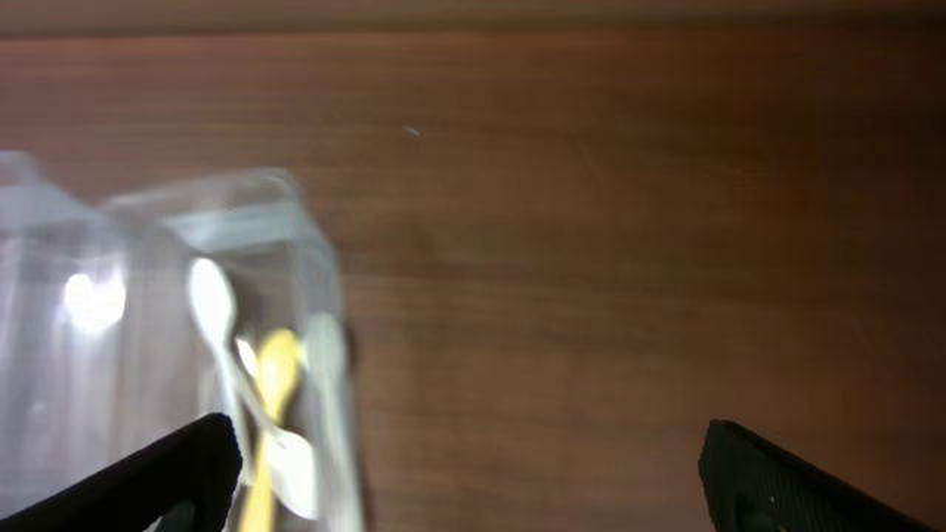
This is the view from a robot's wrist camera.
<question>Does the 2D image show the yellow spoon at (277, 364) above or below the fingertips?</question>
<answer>above</answer>
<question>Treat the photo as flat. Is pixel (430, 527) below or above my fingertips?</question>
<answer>below</answer>
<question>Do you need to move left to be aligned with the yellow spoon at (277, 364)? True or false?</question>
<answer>true</answer>
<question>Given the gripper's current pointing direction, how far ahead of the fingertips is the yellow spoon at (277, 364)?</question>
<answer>approx. 21.6 cm</answer>
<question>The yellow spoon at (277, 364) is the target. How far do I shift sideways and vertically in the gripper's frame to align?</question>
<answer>left 14.2 cm, then down 14.1 cm</answer>
